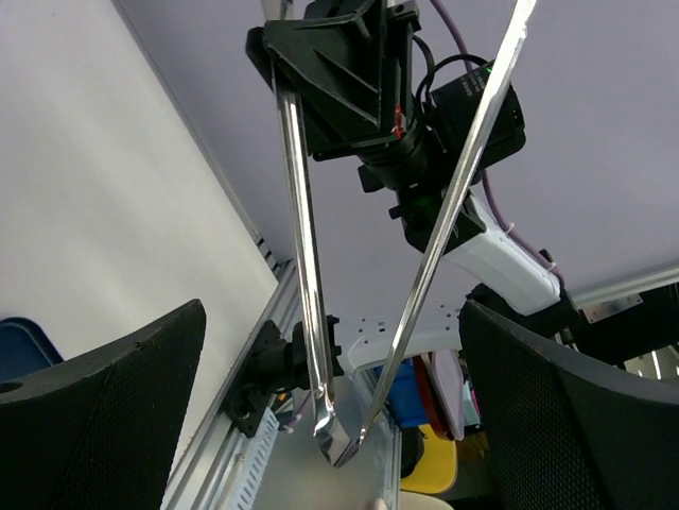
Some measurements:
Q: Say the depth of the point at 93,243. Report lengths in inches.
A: 17.8 inches
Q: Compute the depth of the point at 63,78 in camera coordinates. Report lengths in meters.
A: 0.492 meters
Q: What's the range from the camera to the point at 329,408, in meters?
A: 0.196 meters
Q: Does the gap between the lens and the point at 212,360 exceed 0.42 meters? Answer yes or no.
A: Yes
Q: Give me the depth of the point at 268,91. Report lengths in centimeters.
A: 75.1 centimeters
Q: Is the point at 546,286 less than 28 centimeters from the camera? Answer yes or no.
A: No
